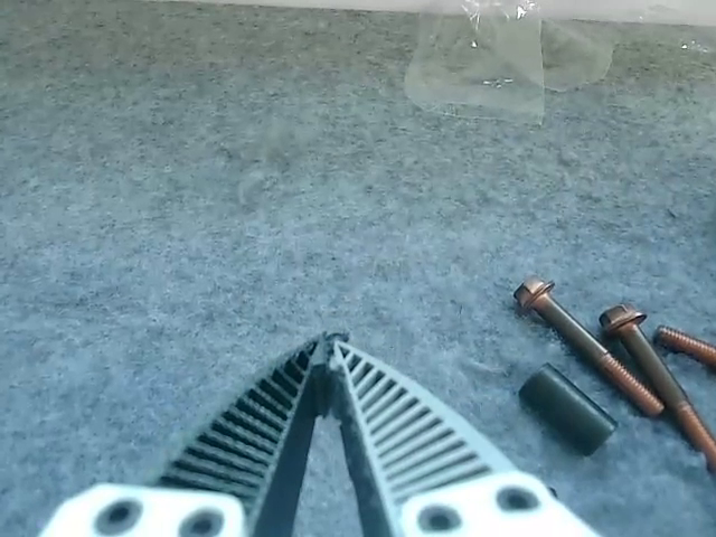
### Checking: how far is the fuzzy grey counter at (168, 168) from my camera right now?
29.8 centimetres, roughly.

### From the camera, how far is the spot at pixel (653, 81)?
Maybe 35.2 centimetres.

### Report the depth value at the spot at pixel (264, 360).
Close to 22.2 centimetres.

